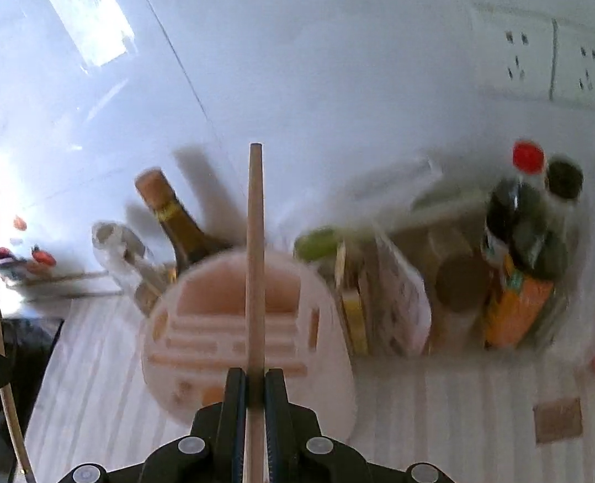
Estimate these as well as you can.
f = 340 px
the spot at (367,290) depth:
13.6 inches
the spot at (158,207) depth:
13.2 inches
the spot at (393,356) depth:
14.9 inches
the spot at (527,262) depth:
9.8 inches
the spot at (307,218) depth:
15.8 inches
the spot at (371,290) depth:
13.9 inches
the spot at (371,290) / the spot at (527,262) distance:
6.5 inches
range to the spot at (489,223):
12.8 inches
